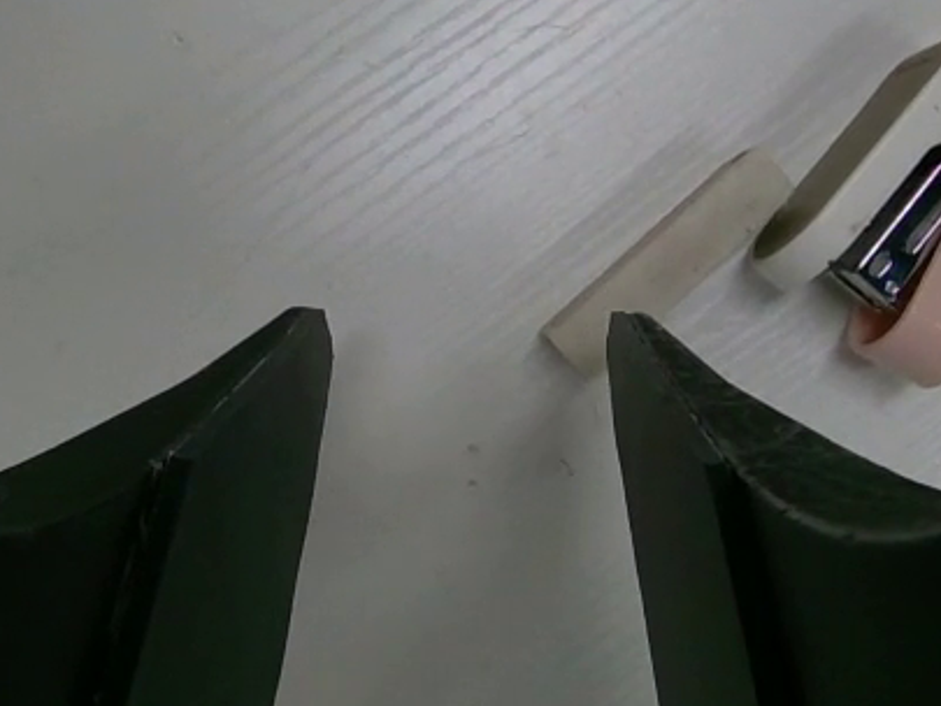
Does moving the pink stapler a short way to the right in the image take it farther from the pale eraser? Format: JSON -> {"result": "yes"}
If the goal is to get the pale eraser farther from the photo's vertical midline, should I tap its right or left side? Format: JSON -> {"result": "left"}
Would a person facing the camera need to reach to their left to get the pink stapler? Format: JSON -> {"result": "yes"}
